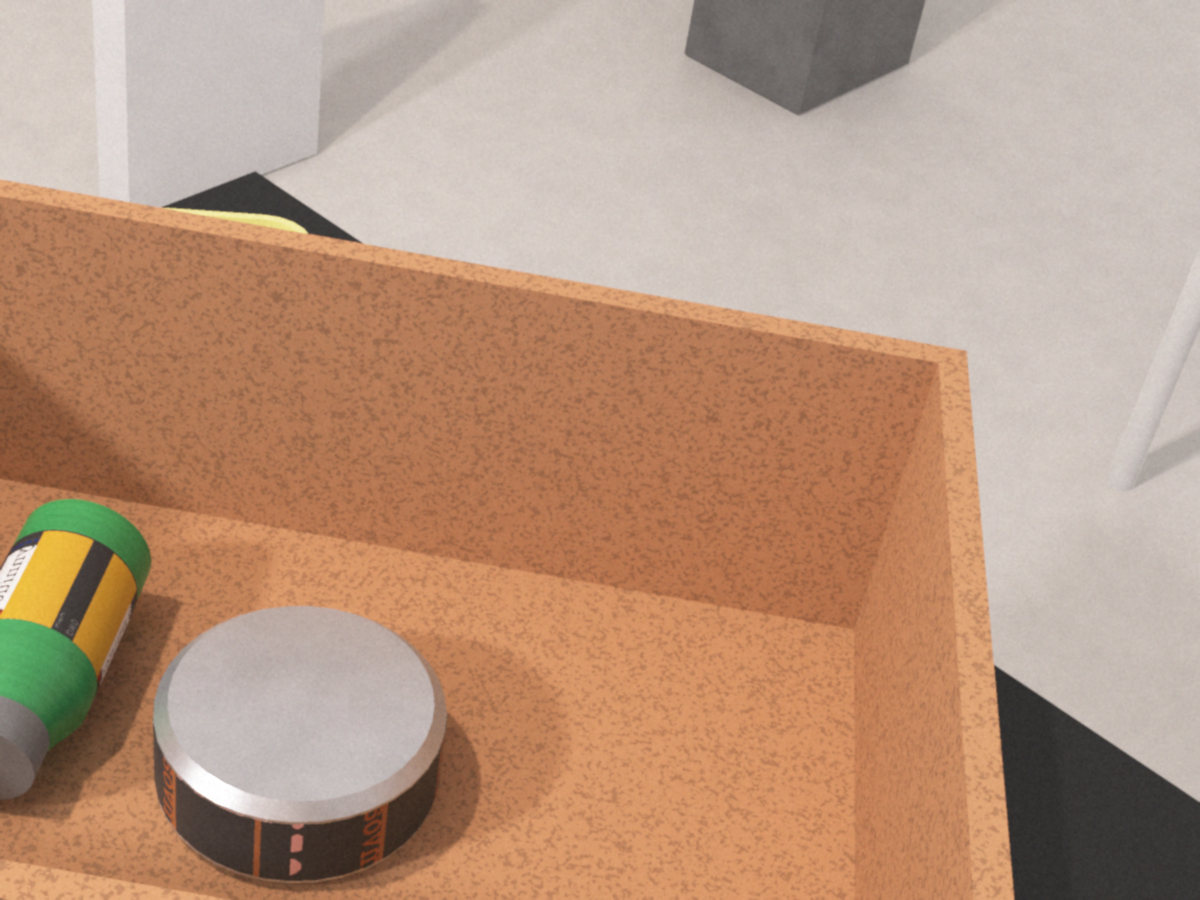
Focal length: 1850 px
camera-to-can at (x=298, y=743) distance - 0.5 m
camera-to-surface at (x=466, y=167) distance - 2.2 m
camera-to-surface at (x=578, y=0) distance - 2.5 m
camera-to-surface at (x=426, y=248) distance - 2.0 m
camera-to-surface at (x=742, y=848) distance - 0.6 m
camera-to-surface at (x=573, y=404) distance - 0.6 m
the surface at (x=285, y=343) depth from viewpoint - 0.6 m
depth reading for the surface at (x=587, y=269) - 2.0 m
